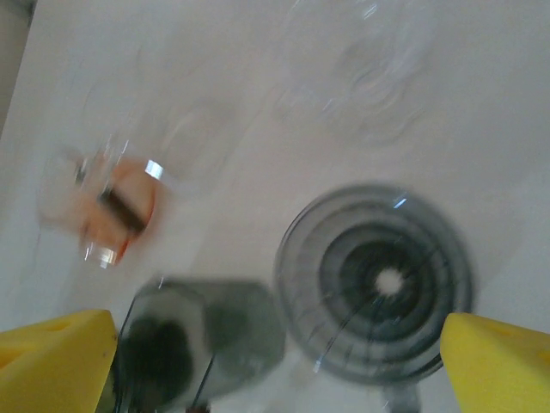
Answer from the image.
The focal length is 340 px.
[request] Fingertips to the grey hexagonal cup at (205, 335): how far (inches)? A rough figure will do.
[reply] around 4 in
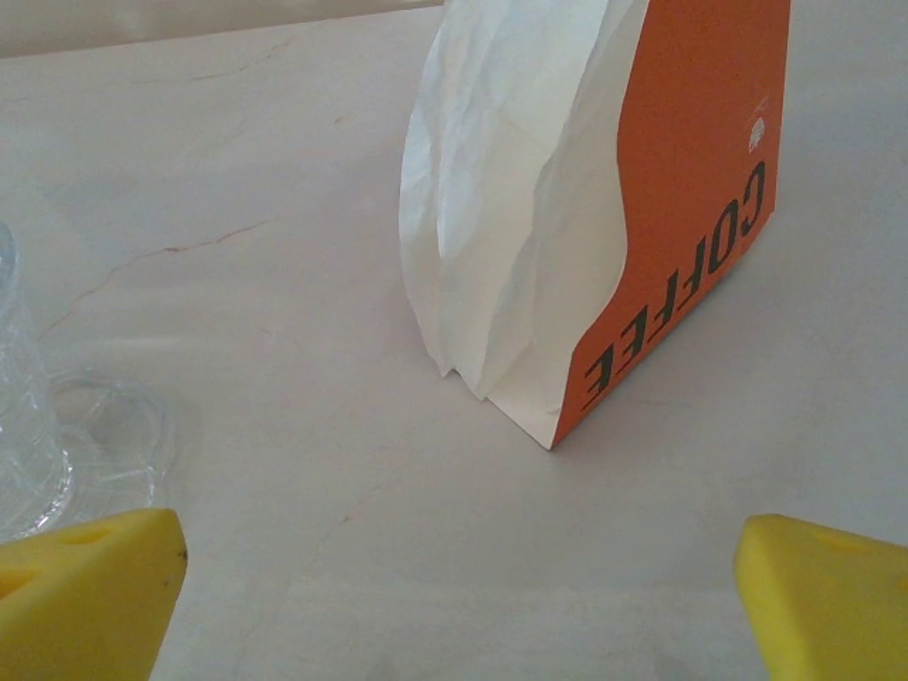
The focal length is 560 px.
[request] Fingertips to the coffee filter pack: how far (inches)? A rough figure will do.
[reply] around 3 in
